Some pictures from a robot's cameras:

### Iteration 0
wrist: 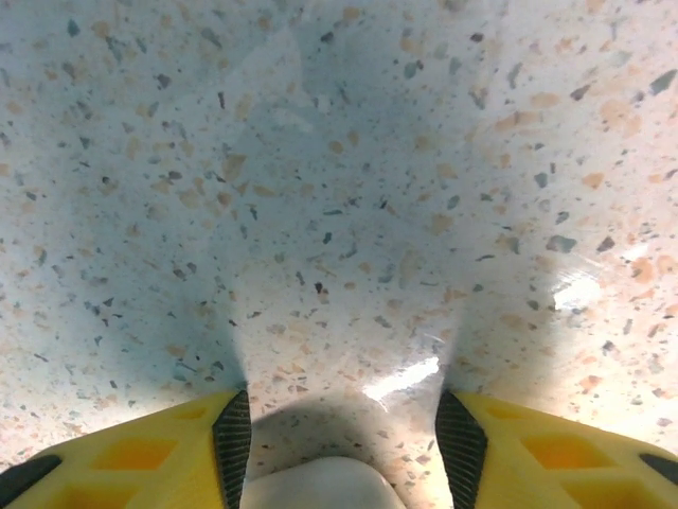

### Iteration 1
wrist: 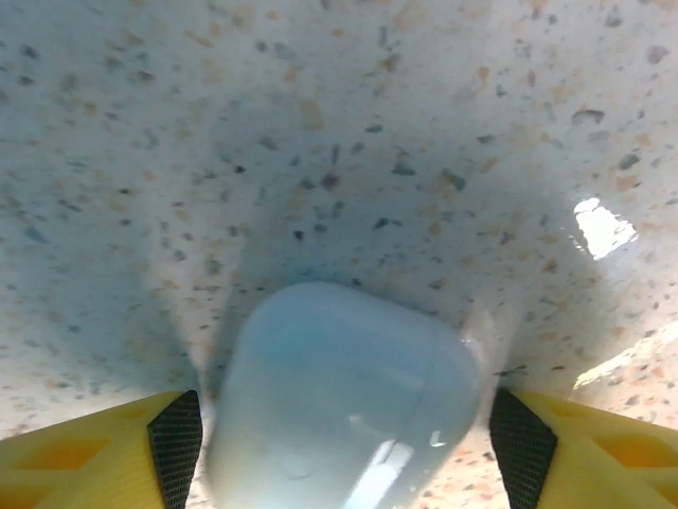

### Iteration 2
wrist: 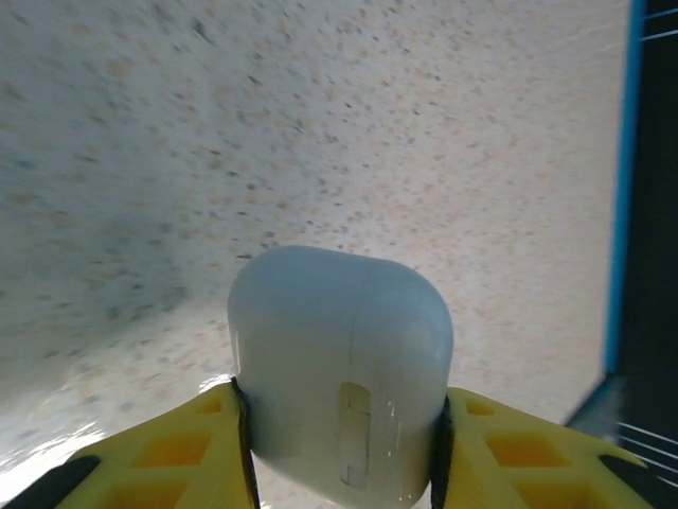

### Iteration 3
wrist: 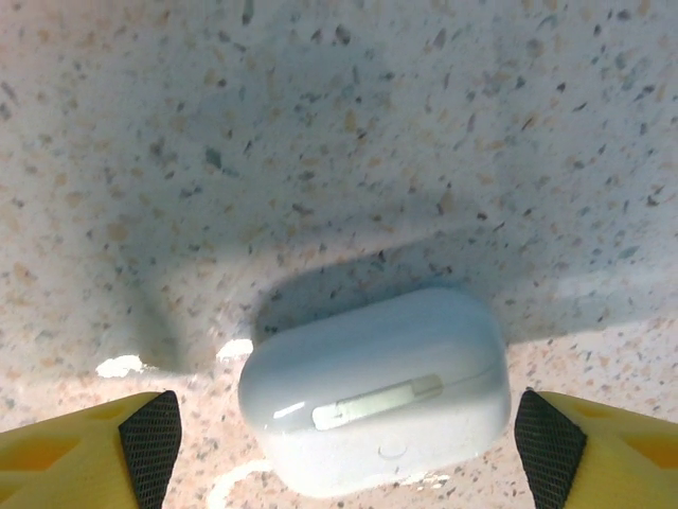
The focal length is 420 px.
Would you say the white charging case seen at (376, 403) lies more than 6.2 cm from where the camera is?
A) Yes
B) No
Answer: A
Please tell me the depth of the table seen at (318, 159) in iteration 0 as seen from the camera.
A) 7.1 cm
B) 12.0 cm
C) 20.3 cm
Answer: A
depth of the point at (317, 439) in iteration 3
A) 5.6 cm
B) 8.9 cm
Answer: B
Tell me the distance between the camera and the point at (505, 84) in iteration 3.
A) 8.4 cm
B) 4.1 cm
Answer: A
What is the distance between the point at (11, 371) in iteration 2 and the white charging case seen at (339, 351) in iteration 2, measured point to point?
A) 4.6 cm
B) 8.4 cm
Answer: B
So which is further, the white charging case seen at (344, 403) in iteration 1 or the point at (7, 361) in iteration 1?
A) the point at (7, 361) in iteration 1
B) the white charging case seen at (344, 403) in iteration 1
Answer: A
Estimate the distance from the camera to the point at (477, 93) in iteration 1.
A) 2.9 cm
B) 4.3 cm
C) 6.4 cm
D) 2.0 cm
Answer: C
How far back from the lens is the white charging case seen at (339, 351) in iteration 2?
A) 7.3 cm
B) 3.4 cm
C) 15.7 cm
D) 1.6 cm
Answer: A
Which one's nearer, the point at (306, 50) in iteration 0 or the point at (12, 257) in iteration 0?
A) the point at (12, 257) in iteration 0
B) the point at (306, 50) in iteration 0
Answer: B
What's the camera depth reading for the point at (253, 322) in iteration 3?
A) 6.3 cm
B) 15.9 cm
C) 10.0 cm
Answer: C
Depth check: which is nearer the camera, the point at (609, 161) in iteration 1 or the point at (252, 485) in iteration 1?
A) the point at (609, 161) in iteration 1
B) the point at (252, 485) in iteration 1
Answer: A
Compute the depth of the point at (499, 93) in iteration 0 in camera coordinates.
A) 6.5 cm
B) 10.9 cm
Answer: A
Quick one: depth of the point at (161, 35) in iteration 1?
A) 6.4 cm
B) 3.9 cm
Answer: A
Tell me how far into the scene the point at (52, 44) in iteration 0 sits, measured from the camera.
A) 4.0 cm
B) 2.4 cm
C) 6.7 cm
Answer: C
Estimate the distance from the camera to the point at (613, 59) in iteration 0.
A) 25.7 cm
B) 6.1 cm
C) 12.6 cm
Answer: B
